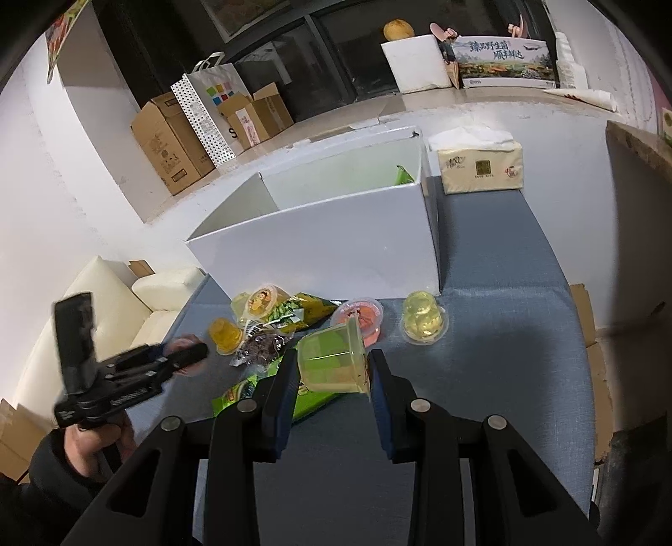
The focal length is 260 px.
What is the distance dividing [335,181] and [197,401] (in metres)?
0.37

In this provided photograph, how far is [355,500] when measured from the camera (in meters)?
0.14

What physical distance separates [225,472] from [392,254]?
0.20 meters

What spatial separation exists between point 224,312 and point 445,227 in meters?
0.33

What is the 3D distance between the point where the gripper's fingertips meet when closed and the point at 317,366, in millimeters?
9

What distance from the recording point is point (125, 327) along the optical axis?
3.267 ft

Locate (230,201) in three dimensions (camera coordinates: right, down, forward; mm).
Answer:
(-156, -138, 363)

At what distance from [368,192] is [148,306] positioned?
4.668 ft

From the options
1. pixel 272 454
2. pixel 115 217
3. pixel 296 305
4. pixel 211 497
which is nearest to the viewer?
pixel 211 497

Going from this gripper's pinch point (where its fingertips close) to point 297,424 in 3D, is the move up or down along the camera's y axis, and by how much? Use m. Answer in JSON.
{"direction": "down", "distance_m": 0.080}

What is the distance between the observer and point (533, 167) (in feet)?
1.06

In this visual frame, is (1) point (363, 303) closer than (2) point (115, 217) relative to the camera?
Yes

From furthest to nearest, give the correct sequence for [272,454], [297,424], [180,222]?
[180,222]
[297,424]
[272,454]

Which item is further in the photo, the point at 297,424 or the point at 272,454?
the point at 297,424

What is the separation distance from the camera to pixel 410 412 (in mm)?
71

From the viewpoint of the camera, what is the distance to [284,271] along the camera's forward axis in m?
0.28

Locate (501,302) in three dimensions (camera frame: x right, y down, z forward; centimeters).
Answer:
(15.8, 1.1, 20.3)

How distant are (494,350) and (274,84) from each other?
1.12 m

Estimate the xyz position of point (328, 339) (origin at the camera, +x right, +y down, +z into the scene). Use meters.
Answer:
(-0.001, 0.025, 0.128)

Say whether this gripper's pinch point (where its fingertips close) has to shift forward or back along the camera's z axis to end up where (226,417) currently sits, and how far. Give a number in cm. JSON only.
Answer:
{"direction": "back", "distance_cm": 6.1}

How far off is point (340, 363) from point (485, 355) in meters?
0.14

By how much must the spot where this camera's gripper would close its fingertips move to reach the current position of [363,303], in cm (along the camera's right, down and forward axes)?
(2.8, -2.5, 10.3)

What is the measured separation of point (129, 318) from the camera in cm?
102.6

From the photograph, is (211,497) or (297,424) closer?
(211,497)

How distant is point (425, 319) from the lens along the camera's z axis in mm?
205

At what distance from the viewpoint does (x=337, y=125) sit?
44.7 centimetres

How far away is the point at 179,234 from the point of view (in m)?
0.78
